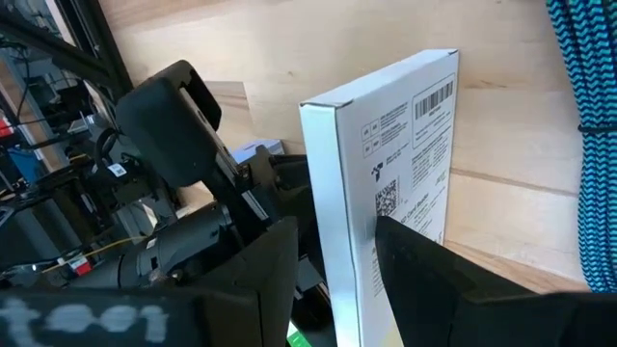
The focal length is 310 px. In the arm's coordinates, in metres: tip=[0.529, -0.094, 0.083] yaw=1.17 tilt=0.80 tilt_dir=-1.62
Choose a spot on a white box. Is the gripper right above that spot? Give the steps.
White box: at (391, 183)
Where the gripper would land: (440, 150)
Error right in the image ≈ 0.008 m (as if seen from straight overhead; perspective puts the point's pixel left of the landing spot)
Error up in the image ≈ 0.014 m (as if seen from straight overhead; perspective puts the point's pixel below the landing spot)
Image right, in the arm's axes = (cos(yaw), sin(yaw)) = (cos(1.17), sin(1.17)) = (0.390, 0.921)
Image up, in the arm's axes = (-sin(yaw), cos(yaw)) = (-0.921, 0.390)
Move = error right × image right + error up × image up = 0.008 × (0.390, 0.921) + 0.014 × (-0.921, 0.390) = (-0.010, 0.013) m
Target = tip + move = (0.529, -0.094) + (-0.010, 0.013) = (0.519, -0.081) m
Length of the move = √((-0.010)² + 0.013²) = 0.016 m
Lined up (within 0.02 m)? 0.016 < 0.02, so yes
